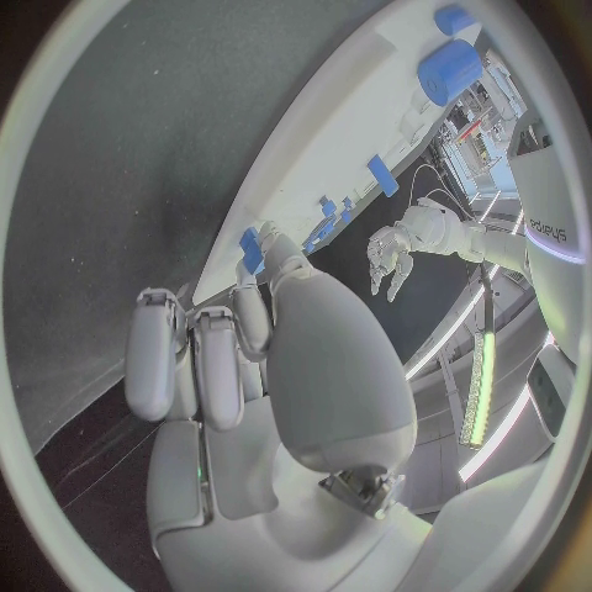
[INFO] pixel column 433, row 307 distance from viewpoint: 1111 mm.
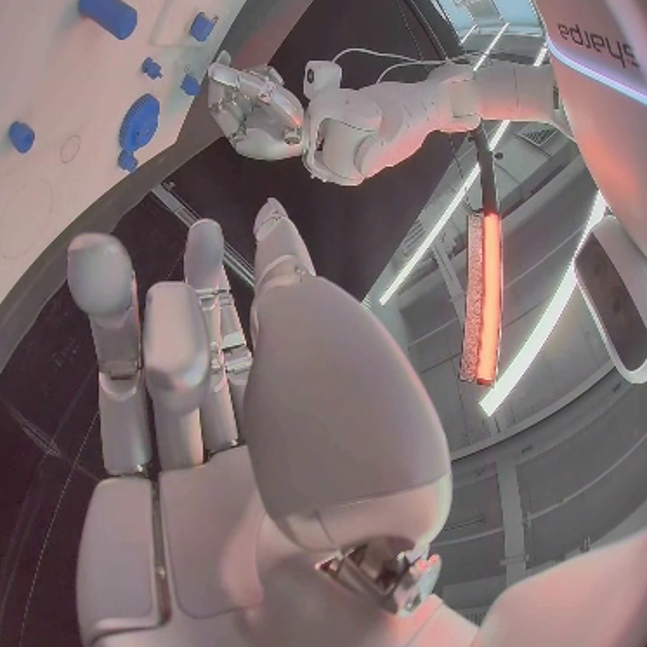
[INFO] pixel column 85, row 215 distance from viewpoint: 194 mm.
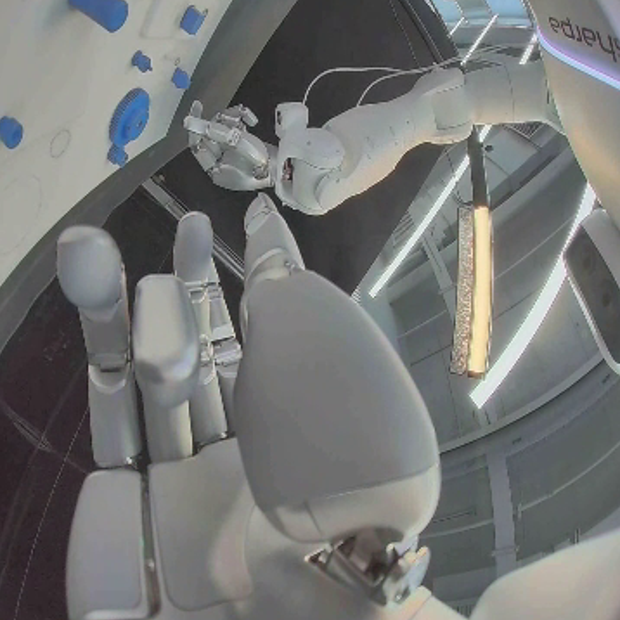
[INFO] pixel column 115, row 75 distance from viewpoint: 127 mm.
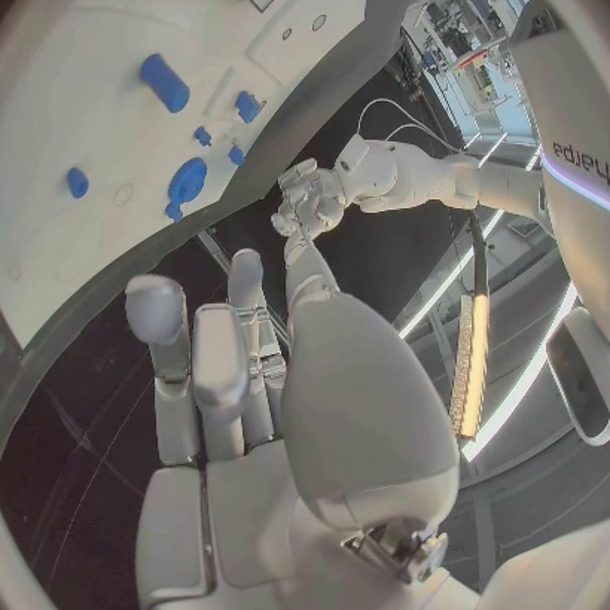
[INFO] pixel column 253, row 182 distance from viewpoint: 552 mm.
